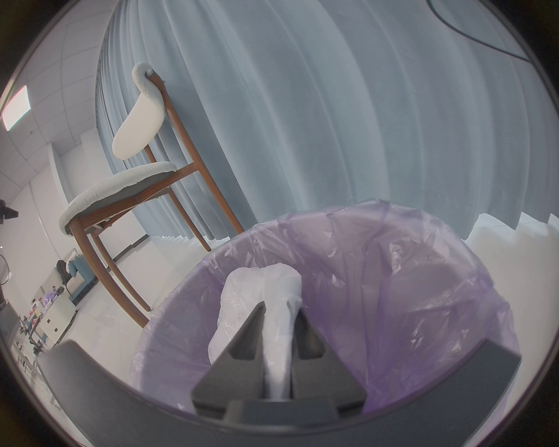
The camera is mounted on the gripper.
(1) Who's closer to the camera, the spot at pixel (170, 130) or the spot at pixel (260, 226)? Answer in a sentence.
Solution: It looks like the spot at pixel (260, 226) is nearer.
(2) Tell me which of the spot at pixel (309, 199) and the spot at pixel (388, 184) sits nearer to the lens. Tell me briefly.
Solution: Looks like the spot at pixel (388, 184).
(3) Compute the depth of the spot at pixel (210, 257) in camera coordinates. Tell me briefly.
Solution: 0.151 metres, roughly.
